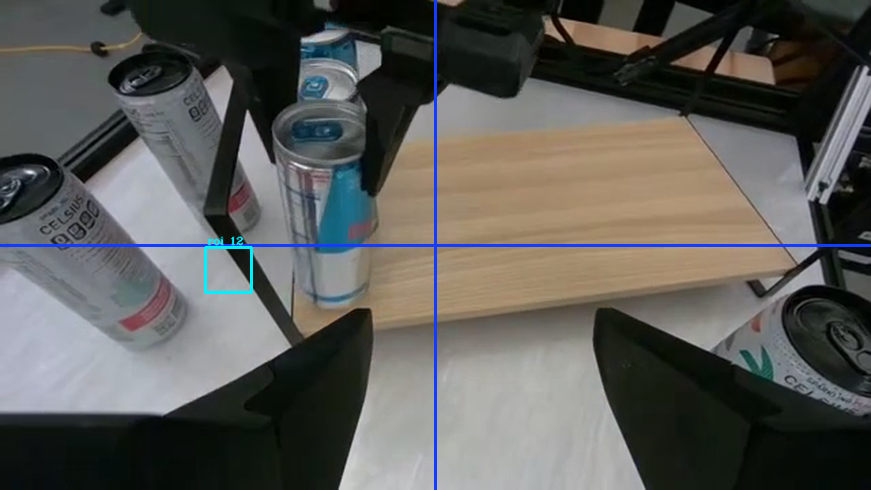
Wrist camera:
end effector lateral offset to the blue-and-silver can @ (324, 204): left: 7.0 cm
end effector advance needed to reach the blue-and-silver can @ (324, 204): 12.4 cm
